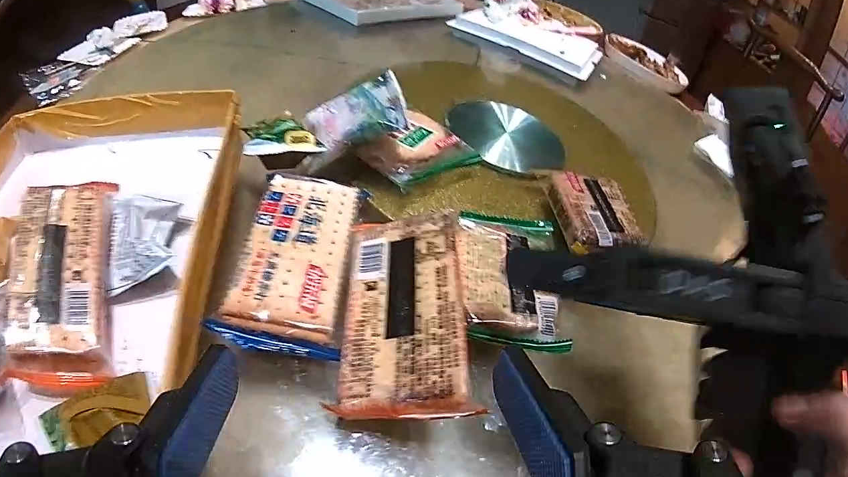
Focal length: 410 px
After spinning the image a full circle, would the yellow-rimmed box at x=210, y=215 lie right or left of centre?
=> left
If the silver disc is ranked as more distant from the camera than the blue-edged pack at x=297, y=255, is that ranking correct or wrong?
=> correct
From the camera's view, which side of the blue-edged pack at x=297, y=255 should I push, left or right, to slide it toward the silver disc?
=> left
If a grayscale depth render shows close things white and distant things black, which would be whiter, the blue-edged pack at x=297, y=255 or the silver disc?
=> the blue-edged pack
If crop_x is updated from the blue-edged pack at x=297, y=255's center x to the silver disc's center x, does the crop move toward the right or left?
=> right
